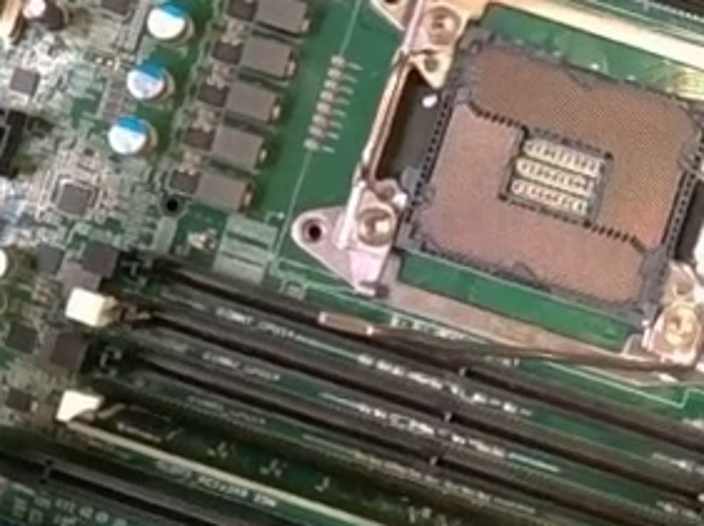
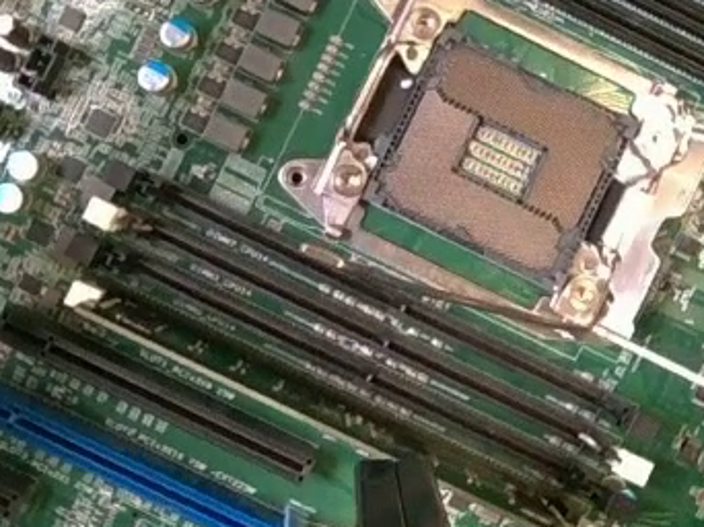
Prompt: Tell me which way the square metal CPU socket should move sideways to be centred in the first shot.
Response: left

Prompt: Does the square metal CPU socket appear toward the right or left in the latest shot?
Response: right

